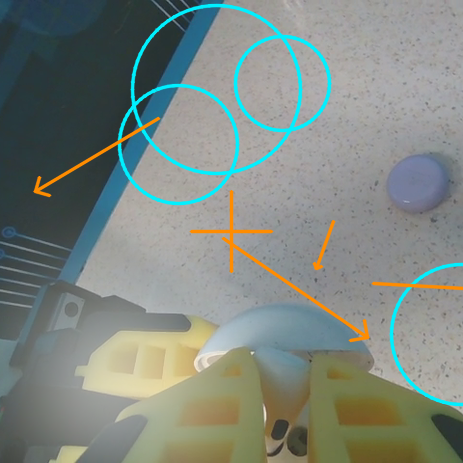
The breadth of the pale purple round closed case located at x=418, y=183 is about 0.050 meters.
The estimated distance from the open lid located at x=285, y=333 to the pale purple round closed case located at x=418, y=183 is 0.246 meters.
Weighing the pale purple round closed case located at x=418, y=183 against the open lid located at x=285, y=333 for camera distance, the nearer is the open lid.
